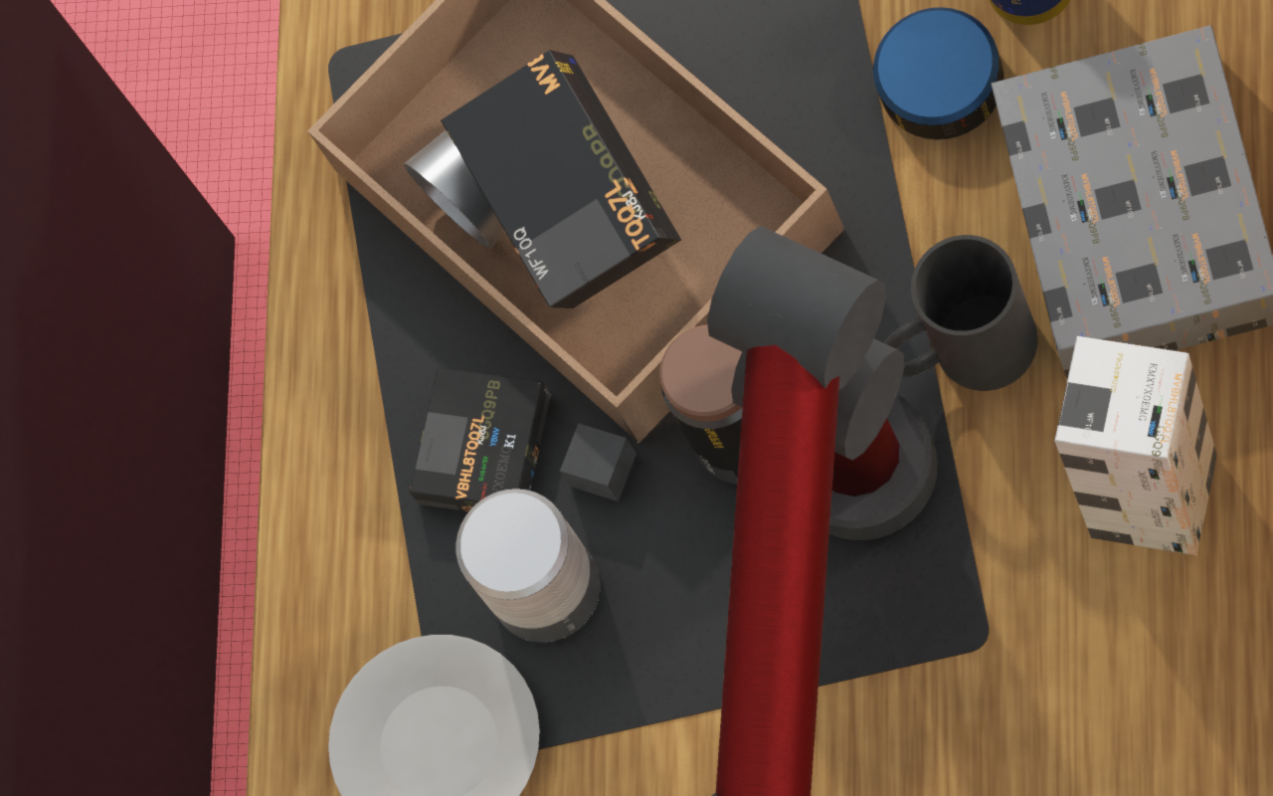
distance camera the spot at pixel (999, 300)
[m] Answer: 3.24 metres or so.
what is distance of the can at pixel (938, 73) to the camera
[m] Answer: I'd estimate 3.27 metres.
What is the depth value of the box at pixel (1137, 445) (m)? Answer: About 2.98 metres.
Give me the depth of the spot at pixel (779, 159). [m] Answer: I'd estimate 3.23 metres.
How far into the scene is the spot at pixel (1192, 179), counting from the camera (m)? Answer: It's 3.19 metres away.
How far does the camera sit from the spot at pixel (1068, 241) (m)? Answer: 3.19 metres from the camera.
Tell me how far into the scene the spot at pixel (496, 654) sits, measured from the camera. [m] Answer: Approximately 3.21 metres.
